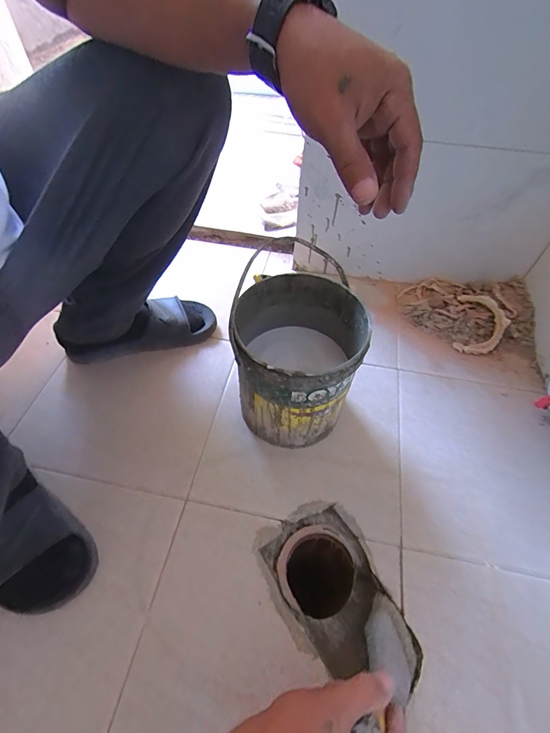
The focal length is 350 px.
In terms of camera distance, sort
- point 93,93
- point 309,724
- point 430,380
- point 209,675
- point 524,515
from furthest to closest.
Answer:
point 430,380
point 524,515
point 209,675
point 93,93
point 309,724

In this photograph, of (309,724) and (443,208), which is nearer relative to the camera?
(309,724)

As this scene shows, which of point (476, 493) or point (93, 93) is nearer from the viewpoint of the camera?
point (93, 93)

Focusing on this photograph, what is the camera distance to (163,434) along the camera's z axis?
55.4cm

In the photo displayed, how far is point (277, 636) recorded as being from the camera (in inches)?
15.94

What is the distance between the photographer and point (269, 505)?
491 mm

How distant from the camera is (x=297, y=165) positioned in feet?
3.62

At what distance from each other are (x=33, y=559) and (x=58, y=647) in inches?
4.06

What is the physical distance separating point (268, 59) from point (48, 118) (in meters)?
0.23

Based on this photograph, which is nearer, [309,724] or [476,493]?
[309,724]

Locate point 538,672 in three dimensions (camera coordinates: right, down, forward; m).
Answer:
(0.306, 0.354, 0.405)

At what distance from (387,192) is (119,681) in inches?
22.29

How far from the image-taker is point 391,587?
1.445 ft

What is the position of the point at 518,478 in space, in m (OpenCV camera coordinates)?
(0.374, 0.171, 0.535)

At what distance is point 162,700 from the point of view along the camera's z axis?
376mm

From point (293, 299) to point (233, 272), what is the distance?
1.383ft

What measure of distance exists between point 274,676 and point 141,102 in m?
0.63

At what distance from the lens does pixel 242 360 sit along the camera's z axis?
0.40 m

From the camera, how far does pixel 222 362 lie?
2.086 feet

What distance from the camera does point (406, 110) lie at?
9.79 inches

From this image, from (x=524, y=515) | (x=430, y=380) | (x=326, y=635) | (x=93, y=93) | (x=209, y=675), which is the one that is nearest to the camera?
(x=93, y=93)

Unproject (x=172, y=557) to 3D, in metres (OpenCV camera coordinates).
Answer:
(-0.131, 0.244, 0.446)

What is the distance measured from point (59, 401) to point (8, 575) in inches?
11.19
